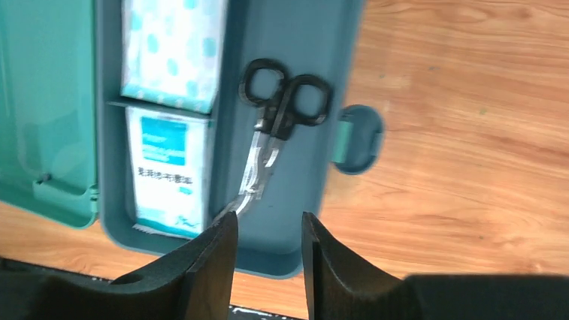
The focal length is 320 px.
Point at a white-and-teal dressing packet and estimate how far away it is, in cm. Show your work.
Location: (173, 25)
Edge pixels: (124, 54), (221, 55)
Span in the image = √((221 − 124)² + (55 − 54)²) = 97 px
Physical span ≈ 6.8 cm
Depth = focal length × physical span / span in the image = 320 × 6.8 / 97 = 22.4 cm
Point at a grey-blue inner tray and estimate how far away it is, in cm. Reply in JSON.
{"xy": [299, 31], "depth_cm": 21.0}
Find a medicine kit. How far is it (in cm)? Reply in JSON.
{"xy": [53, 102], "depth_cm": 26.6}
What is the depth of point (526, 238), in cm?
34.5
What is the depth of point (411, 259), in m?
0.36
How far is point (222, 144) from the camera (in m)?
0.24
